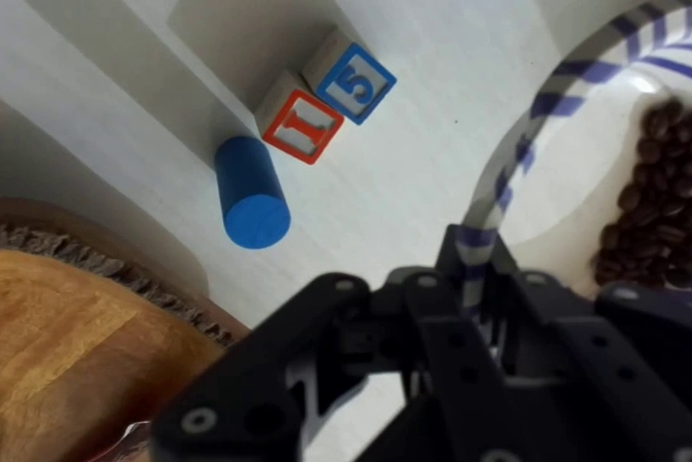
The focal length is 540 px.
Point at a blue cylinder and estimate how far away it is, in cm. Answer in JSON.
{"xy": [253, 193], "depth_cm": 23.2}
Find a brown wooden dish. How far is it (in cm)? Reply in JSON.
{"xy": [26, 292], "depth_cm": 27.2}
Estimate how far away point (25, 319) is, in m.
0.280
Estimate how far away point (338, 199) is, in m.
0.320
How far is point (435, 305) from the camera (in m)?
0.114
